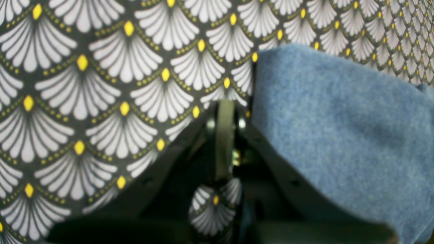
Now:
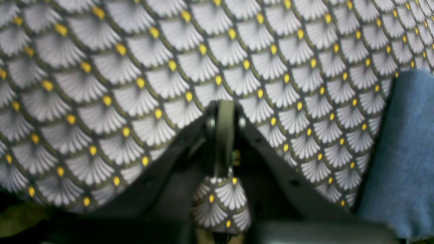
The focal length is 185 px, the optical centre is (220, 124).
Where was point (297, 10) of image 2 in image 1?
out of view
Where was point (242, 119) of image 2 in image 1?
on the gripper
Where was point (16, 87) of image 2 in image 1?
out of view
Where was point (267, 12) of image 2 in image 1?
out of view
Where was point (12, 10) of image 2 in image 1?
out of view
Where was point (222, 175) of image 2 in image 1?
on the gripper
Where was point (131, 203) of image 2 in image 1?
on the gripper
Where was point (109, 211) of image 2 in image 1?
on the gripper
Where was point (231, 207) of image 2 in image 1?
out of view
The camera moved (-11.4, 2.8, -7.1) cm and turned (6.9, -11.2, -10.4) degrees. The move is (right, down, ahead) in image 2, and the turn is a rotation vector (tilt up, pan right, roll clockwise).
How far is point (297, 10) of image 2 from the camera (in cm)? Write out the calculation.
Match in image 1: out of view, so can't triangulate
Depth ~ 16.1 cm
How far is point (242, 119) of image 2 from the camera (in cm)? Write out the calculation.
Match in image 1: it moves with the camera, so can't triangulate
Depth ~ 10.0 cm
